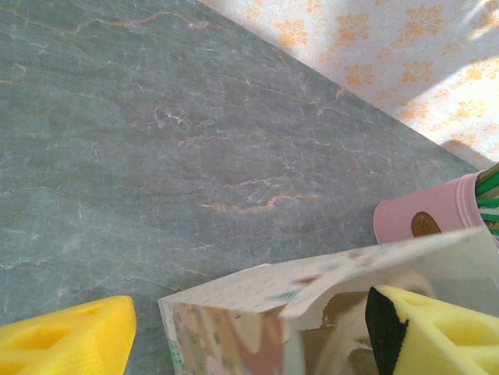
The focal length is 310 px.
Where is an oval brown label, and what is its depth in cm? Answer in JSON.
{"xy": [423, 224], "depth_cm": 41.7}
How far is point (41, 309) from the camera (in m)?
0.275
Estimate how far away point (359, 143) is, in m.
0.543
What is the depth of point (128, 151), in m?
0.354
